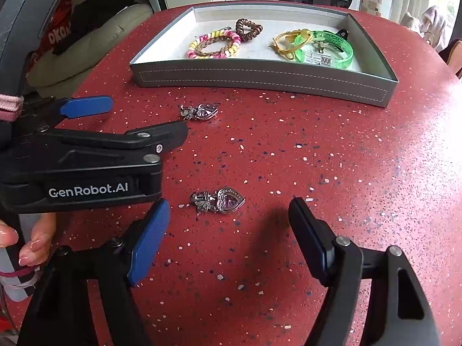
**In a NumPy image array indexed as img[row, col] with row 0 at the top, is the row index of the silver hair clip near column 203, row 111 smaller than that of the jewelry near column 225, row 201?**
Yes.

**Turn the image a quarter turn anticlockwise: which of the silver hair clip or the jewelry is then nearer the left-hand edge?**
The silver hair clip.

